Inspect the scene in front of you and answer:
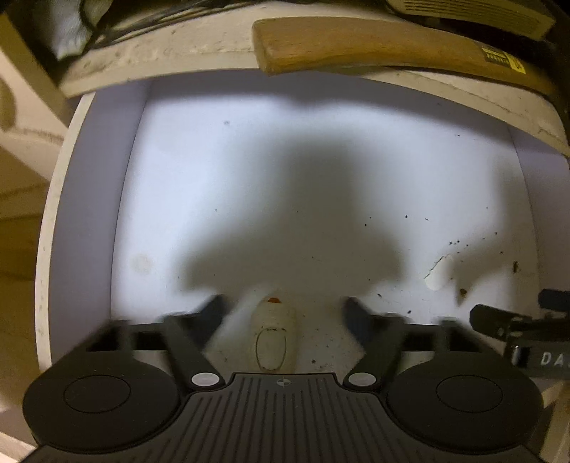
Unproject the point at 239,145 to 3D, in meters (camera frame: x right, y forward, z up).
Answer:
(-0.034, 0.192, 0.072)

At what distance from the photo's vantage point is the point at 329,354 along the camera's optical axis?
175 millimetres

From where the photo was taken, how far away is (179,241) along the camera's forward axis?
0.585 feet

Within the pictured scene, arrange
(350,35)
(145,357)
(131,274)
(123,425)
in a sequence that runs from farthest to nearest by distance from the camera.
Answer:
(131,274)
(350,35)
(145,357)
(123,425)

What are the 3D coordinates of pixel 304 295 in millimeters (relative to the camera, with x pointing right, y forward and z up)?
(14, 179, -38)

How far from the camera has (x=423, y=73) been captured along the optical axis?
0.11 meters

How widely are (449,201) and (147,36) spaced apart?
0.26 metres

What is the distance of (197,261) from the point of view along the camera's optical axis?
6.98 inches

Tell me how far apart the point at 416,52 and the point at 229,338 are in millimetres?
204

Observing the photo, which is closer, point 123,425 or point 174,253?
point 123,425

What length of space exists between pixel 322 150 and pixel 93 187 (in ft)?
0.55

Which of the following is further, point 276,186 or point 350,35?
point 276,186

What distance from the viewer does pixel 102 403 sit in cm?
4.3

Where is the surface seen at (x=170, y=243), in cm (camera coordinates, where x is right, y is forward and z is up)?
(-8.1, 17.8, -0.2)

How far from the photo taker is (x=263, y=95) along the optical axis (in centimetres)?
20.0

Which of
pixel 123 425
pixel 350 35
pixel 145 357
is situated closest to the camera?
pixel 123 425

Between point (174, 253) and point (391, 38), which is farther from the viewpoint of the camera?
point (174, 253)

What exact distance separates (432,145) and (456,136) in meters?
0.04

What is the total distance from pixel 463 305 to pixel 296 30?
0.23 metres

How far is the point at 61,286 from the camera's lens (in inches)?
4.22

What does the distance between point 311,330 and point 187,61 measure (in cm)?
18.1

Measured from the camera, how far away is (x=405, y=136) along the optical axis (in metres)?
0.20

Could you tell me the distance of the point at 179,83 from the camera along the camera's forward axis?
0.20m
